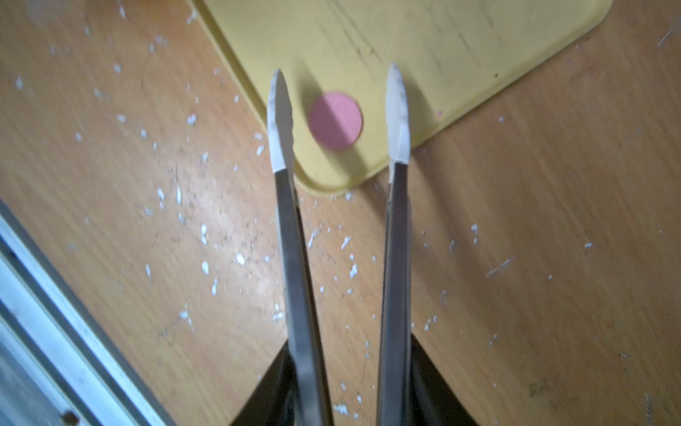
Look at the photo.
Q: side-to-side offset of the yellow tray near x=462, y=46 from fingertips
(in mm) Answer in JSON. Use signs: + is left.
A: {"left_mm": -96}
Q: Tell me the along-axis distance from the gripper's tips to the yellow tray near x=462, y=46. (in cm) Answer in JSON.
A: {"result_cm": 17.4}
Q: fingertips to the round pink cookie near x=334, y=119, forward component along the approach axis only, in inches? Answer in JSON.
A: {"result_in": 5.6}
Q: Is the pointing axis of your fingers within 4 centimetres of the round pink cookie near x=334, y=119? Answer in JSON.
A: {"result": false}
